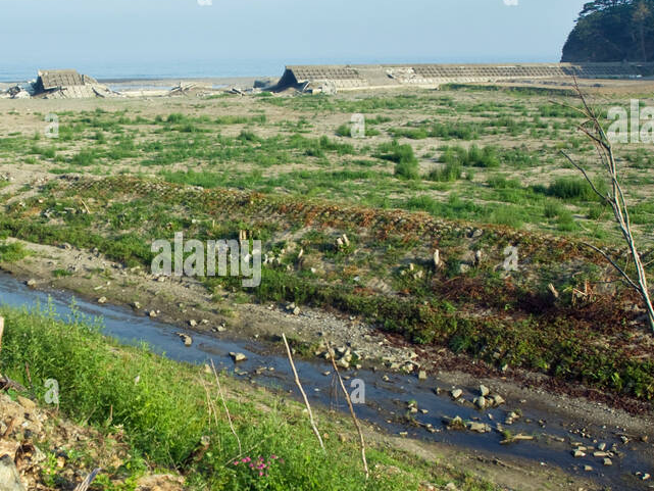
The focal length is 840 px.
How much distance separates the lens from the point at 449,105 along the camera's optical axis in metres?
52.9

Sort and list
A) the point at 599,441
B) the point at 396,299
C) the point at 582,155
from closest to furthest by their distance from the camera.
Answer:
the point at 599,441 → the point at 396,299 → the point at 582,155

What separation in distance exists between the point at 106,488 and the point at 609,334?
1152 cm

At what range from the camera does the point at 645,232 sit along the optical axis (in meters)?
19.9

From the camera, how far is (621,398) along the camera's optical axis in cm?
1430

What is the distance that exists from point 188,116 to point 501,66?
3957 cm

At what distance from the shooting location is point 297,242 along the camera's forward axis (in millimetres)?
20494

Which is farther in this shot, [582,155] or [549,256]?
[582,155]

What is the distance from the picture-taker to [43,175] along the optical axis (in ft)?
89.7

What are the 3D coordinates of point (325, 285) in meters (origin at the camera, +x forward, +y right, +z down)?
(18.48, -0.05, 0.87)

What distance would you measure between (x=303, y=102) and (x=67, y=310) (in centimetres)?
4036

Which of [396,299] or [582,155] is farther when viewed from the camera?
[582,155]

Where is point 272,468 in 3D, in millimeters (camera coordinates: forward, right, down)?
(7594, -493, 2033)

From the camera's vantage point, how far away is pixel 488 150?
3139 cm

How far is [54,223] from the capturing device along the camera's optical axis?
77.5ft

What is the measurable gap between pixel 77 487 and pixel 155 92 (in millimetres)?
75028

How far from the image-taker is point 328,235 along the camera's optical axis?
2050 centimetres

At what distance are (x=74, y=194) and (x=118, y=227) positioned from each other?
338cm

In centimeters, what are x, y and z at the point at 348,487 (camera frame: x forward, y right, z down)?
(775, 19, 223)

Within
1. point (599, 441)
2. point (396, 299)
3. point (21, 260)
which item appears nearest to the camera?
point (599, 441)

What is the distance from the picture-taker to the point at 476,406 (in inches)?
546

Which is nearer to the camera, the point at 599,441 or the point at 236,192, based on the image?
the point at 599,441

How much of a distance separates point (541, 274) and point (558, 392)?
3.72m
